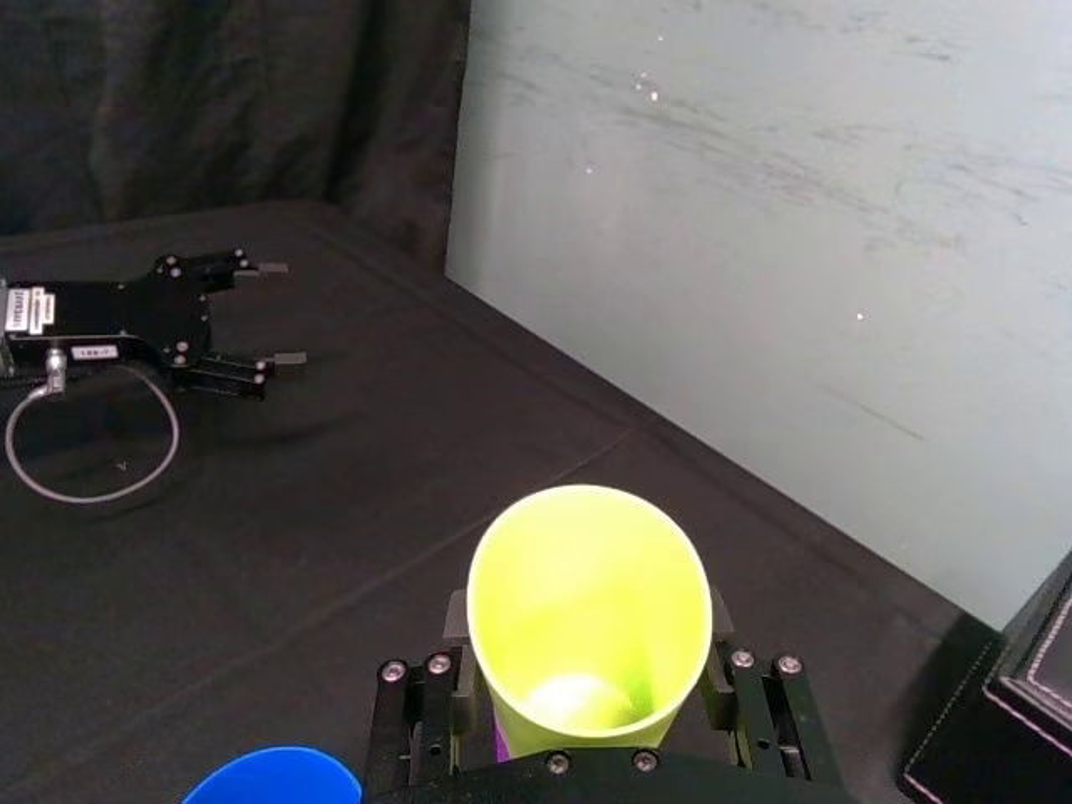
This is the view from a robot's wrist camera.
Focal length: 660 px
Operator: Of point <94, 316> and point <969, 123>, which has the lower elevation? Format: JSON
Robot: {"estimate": "point <94, 316>"}
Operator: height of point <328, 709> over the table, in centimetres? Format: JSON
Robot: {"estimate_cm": 0.0}
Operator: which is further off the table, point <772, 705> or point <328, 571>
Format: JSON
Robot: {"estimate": "point <772, 705>"}
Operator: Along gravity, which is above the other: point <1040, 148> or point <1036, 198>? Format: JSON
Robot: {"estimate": "point <1040, 148>"}
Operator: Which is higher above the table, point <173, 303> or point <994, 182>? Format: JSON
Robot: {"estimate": "point <994, 182>"}
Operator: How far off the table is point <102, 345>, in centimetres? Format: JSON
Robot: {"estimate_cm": 10.2}
